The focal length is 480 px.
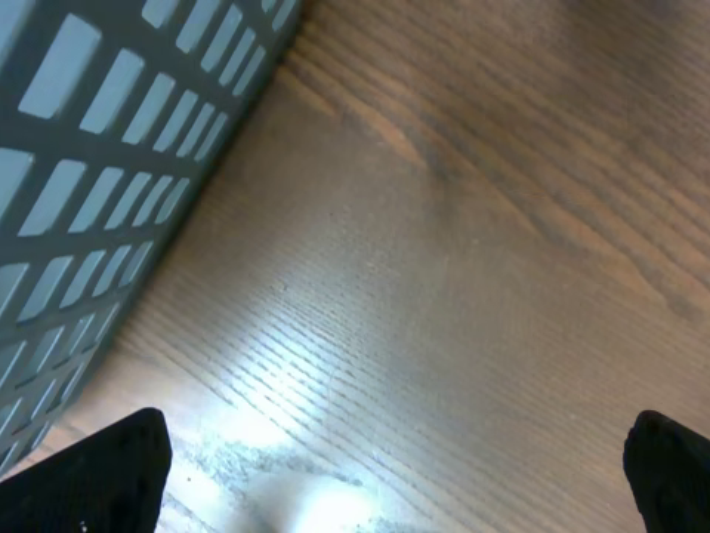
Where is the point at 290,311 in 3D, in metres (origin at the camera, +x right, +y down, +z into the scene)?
(-0.038, 0.027, 0.292)

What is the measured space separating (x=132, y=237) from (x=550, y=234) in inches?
8.62

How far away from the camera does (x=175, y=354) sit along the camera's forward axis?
0.301m

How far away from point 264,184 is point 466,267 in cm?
12.9

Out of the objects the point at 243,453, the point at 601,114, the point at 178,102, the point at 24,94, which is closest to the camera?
the point at 24,94

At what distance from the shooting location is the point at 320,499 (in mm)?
298

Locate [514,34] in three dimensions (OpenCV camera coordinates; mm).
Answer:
(91, -132, 267)

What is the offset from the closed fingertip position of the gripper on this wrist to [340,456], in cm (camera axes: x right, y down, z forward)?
(-1.5, 8.2, 20.0)

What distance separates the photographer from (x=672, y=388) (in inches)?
10.60

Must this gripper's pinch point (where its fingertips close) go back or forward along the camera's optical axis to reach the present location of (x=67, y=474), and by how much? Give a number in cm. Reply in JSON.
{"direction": "back", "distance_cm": 2.0}

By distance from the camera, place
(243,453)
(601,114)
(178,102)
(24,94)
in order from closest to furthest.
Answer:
(24,94) < (178,102) < (601,114) < (243,453)

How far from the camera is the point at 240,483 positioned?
30.3 cm

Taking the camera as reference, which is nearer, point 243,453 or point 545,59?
point 545,59

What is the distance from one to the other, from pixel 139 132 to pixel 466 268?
18.2 cm

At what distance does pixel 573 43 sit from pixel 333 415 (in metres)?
0.259

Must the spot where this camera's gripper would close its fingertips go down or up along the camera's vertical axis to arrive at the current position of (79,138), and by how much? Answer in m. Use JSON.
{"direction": "up", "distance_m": 0.071}

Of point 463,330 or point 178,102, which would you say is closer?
point 178,102

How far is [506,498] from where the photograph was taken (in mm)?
285

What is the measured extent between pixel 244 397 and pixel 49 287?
5.74 inches

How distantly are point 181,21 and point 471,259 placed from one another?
7.42 inches

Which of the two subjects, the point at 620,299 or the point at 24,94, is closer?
the point at 24,94

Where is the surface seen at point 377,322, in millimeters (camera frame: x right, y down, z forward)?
(14, 33, 286)

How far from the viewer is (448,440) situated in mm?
286

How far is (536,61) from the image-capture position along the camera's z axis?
0.266 metres

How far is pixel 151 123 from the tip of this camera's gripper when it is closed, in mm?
141

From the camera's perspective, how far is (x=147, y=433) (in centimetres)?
9.7

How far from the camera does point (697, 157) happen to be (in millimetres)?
259
